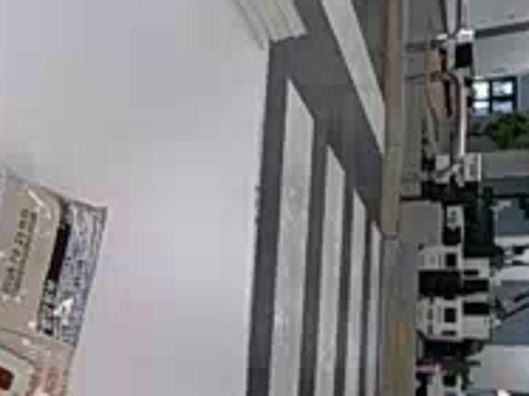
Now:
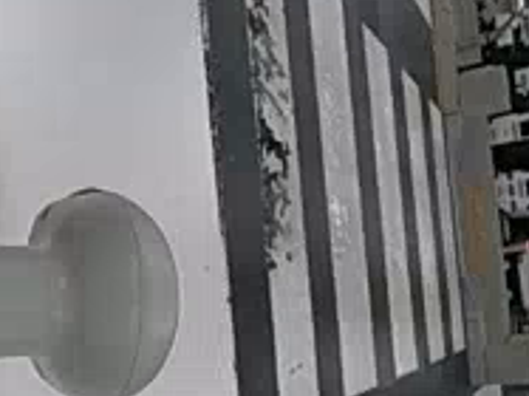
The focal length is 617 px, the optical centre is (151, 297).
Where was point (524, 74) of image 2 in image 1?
[454, 211]
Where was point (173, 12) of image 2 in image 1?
[238, 224]
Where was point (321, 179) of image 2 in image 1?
[271, 291]
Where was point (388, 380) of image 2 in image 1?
out of view
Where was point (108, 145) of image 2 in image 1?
[170, 379]
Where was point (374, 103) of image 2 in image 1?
[327, 220]
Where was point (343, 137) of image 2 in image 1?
[296, 250]
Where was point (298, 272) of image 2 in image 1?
[238, 379]
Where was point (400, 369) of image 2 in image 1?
out of view
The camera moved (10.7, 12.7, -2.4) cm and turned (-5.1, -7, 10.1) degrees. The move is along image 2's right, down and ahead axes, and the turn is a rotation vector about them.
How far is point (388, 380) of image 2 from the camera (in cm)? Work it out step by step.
Same point in image 1: out of view, so can't triangulate
Depth ≈ 365.0 cm
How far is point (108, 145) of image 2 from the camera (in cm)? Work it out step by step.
Same point in image 1: (170, 379)
Lens distortion: small
With the camera's turn undone = (170, 379) rotated by (5.1, 7, -10.1) degrees = (255, 313)
Parallax in y = 313 - 145 = 168 px
Pixels from centre = 313 - 297 = 16 px
Depth = (focal length · move down - pixels from centre · move ahead) / parallax = (617 · 12.7 - 16 · (-2.4)) / 168 = (7835.9 - (-38.4)) / 168 = 7874.3 / 168 = 46.9 cm
